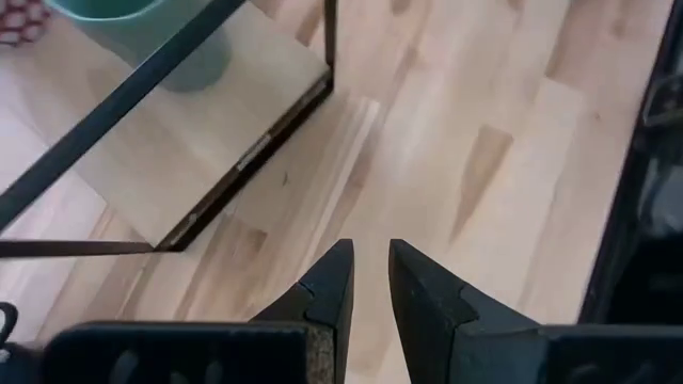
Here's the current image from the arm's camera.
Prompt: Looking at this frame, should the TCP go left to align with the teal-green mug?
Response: Yes.

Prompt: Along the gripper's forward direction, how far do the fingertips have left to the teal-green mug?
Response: 4.2 in.

